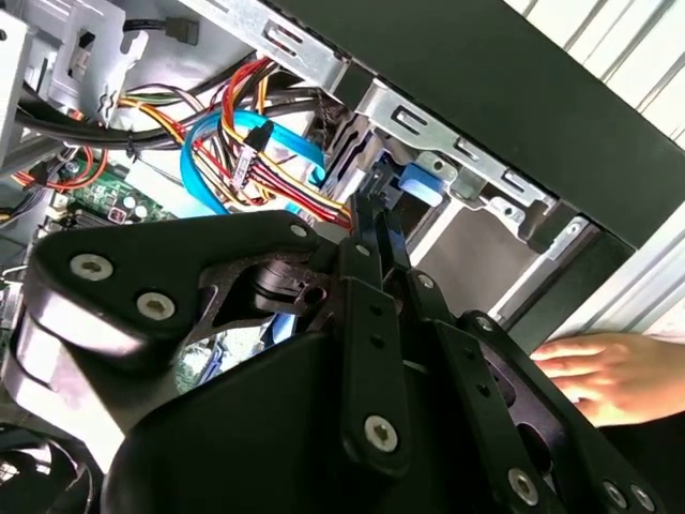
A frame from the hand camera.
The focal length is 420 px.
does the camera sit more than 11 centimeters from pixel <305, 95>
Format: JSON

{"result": true}

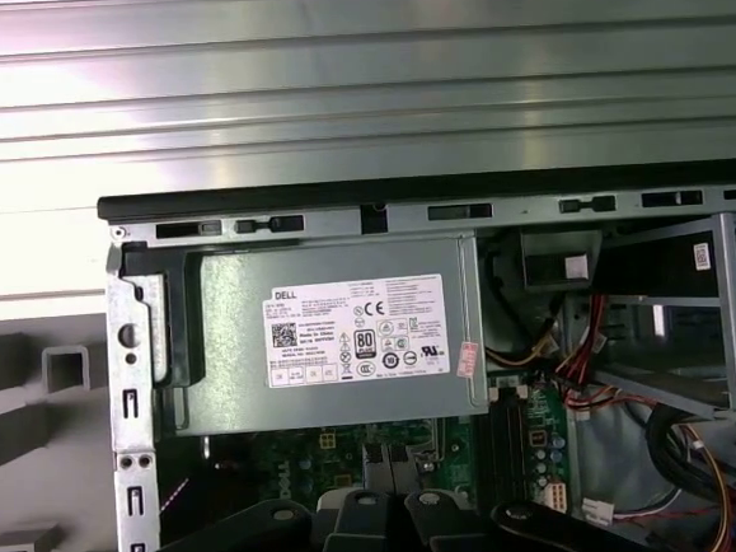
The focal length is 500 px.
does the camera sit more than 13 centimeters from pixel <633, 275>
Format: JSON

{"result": true}

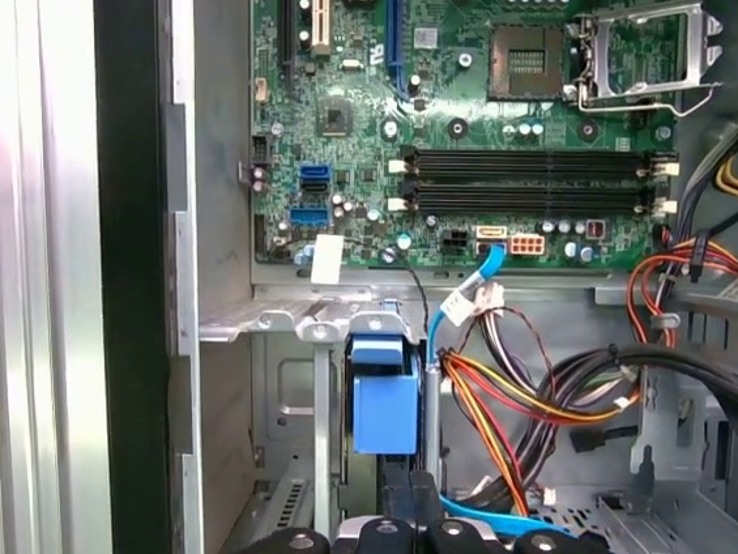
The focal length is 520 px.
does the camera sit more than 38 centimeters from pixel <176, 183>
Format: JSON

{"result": false}

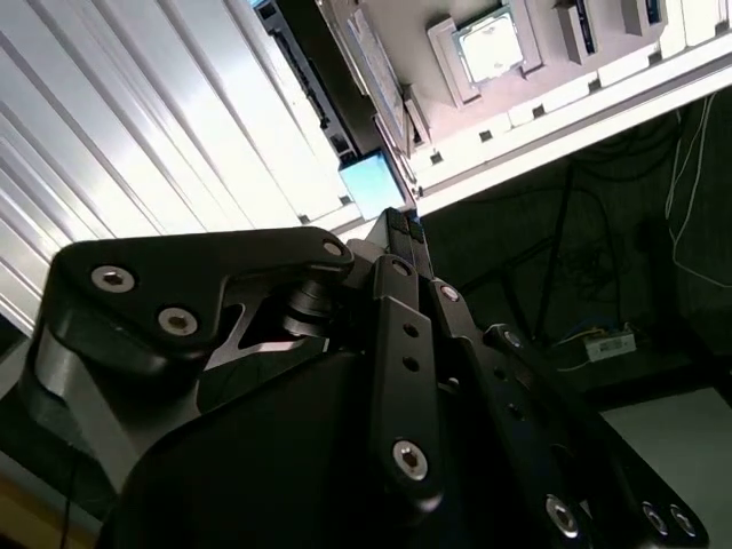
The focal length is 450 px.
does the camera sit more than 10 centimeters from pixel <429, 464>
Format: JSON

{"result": false}

